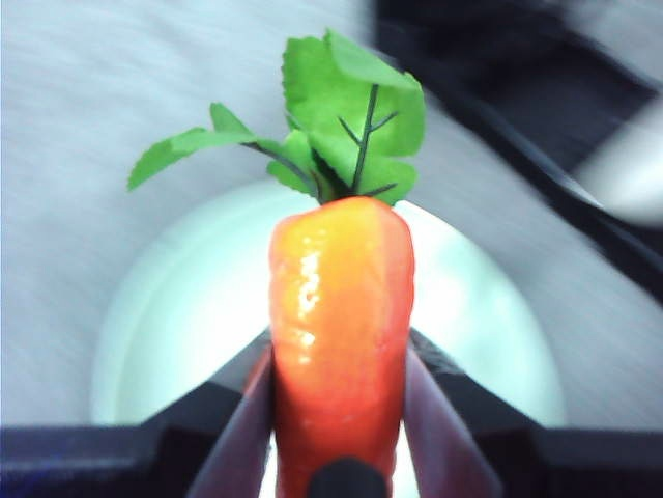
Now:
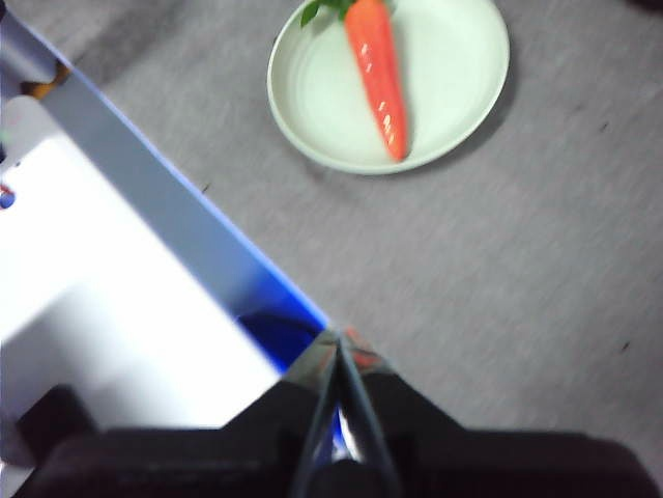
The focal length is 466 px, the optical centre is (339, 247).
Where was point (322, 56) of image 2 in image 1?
[235, 292]
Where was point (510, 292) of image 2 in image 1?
out of view
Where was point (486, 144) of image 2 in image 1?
out of view
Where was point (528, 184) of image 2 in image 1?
out of view
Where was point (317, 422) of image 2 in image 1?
on the gripper
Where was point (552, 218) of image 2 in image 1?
out of view
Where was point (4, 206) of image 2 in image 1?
out of view
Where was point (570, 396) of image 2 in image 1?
out of view
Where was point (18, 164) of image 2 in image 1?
out of view
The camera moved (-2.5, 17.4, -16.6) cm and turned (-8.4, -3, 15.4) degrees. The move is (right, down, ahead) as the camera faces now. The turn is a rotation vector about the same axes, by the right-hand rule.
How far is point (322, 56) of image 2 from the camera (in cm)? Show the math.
Match in image 1: (235, 292)
Lens distortion: small
With the camera's turn undone = (235, 292) rotated by (8.4, 3, -15.4) degrees = (267, 247)
Shift in y = 247 − 56 = 191 px
Pixels from centre = 247 − 247 = 0 px
Depth = (focal length × move down − pixels from centre × move ahead) ÷ shift = (466 × 17.4 − 0 × (-16.6)) ÷ 191 = (8108.4 − 0) ÷ 191 = 8108.4 ÷ 191 = 42.5 cm
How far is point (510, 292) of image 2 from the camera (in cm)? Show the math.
Match in image 1: out of view, so can't triangulate
Depth ≈ 33.8 cm
